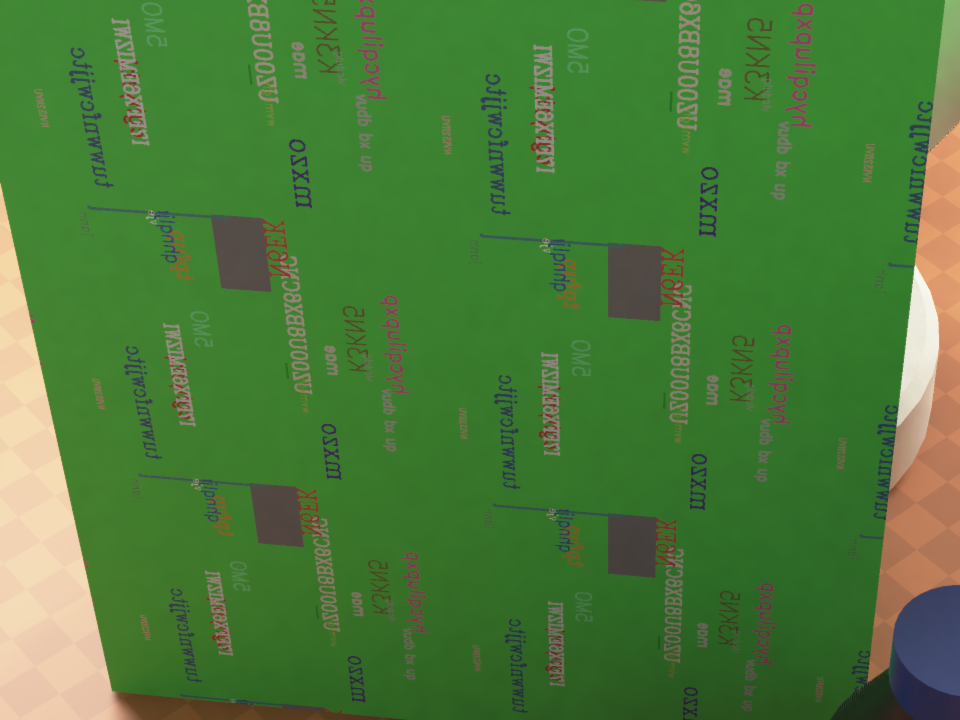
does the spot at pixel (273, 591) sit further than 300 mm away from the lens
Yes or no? yes
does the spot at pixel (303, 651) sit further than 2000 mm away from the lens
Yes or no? no
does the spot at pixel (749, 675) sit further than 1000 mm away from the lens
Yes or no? no
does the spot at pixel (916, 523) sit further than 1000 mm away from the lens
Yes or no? no
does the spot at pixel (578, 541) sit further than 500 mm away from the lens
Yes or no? yes
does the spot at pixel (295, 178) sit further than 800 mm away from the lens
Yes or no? no
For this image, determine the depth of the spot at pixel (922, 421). 765 mm
